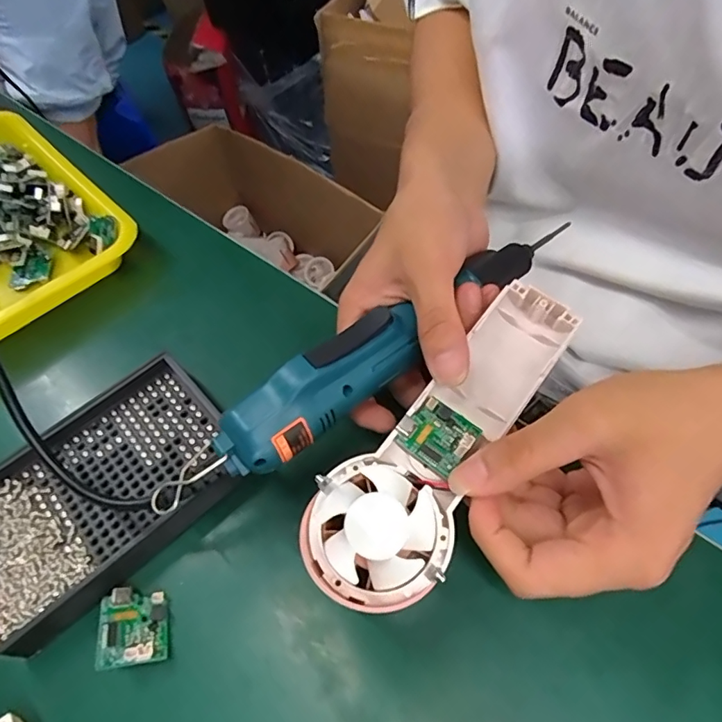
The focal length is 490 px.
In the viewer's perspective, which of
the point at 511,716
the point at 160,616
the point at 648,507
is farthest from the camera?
the point at 160,616

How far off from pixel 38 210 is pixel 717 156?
0.445 meters

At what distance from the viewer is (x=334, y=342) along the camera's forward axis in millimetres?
238

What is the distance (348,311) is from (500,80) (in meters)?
0.167

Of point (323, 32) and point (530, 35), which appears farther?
point (323, 32)

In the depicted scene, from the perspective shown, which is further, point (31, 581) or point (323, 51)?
point (323, 51)

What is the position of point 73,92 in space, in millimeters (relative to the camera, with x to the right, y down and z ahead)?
(-398, -371, 682)

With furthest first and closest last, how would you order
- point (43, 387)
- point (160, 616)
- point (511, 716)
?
point (43, 387), point (160, 616), point (511, 716)

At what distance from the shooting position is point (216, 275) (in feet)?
1.155

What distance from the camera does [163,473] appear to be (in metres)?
0.264

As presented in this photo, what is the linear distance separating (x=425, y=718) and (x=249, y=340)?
23.1cm

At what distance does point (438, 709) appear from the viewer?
0.213 metres

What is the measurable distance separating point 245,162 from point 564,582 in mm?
1027

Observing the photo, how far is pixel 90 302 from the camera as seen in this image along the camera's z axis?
35.4 centimetres

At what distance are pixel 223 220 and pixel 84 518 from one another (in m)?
0.947

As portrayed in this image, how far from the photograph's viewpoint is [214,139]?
965mm

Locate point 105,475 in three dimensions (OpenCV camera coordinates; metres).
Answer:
(-0.137, 0.062, 0.265)

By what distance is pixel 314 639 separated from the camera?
0.761 feet

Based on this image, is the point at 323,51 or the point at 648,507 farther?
the point at 323,51

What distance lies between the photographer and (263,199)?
1092mm

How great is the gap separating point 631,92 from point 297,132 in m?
1.267

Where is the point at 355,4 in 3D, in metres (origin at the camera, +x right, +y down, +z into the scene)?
(-0.011, -0.692, 0.957)

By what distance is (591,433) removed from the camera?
0.639 ft
